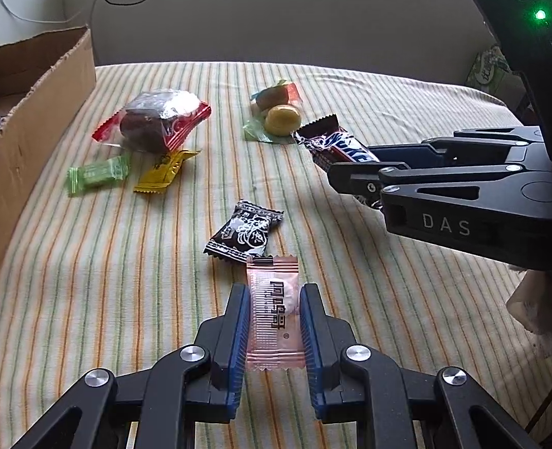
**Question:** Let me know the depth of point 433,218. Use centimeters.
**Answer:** Estimated at 9.5cm.

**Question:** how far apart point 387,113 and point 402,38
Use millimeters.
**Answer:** That's roughly 565mm.

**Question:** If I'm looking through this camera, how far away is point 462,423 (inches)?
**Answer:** Roughly 1.9in from the viewpoint.

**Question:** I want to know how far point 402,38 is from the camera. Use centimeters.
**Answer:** Around 66.9cm.

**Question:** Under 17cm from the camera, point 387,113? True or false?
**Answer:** False

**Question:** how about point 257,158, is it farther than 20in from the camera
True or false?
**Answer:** False

